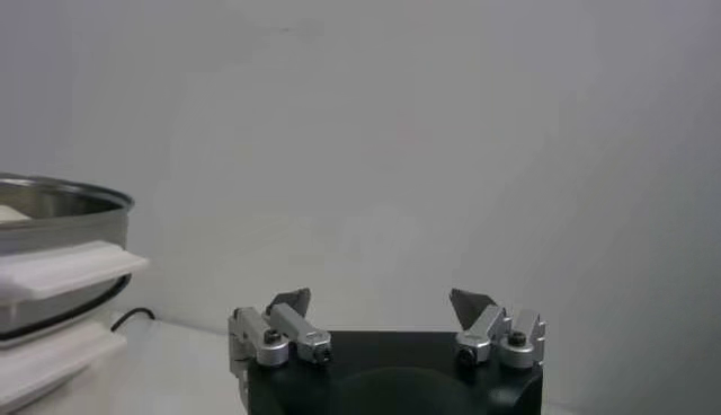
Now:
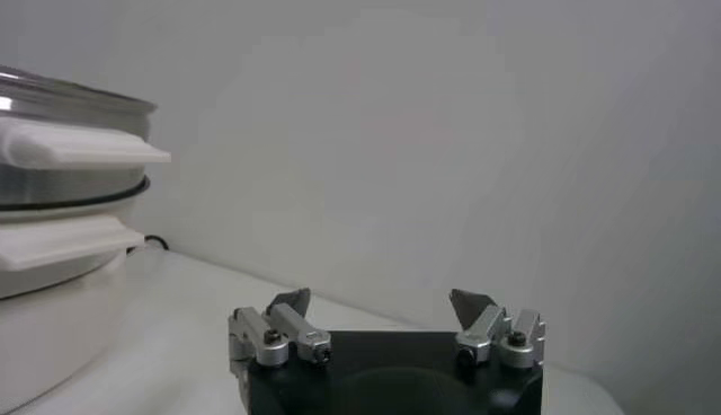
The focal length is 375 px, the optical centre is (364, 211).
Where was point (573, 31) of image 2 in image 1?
[520, 85]
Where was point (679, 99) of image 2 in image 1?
[622, 141]
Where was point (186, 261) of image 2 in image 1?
[173, 329]
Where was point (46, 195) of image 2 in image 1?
[28, 319]
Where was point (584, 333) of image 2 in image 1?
[565, 365]
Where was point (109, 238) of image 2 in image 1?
[92, 349]
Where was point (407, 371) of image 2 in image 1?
on the gripper
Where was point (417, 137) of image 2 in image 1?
[387, 192]
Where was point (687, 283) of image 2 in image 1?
[654, 309]
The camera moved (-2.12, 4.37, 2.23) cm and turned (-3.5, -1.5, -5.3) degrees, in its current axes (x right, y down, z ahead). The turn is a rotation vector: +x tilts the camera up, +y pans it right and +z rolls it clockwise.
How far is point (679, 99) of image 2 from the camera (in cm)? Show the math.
Same point in image 1: (622, 141)
Lens distortion: small
Corrected for the turn = (622, 141) rotated by (3.5, 1.5, 5.3) degrees = (646, 141)
Disparity in y = 141 - 99 = 42 px
Pixels from centre = 141 - 211 = -70 px
Depth = (focal length * move down - pixels from centre * move ahead) / disparity = (375 * 4.37 - (-70) * 2.23) / 42 = (1638.75 - (-156.1)) / 42 = 1794.85 / 42 = 42.7 cm
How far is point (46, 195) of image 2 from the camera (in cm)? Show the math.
Same point in image 1: (28, 319)
Lens distortion: small
Corrected for the turn = (28, 319) rotated by (3.5, 1.5, 5.3) degrees = (42, 263)
Disparity in y = 263 - 195 = 68 px
Pixels from centre = 263 - 211 = 52 px
Depth = (focal length * move down - pixels from centre * move ahead) / disparity = (375 * 4.37 - 52 * 2.23) / 68 = (1638.75 - 115.96) / 68 = 1522.79 / 68 = 22.4 cm
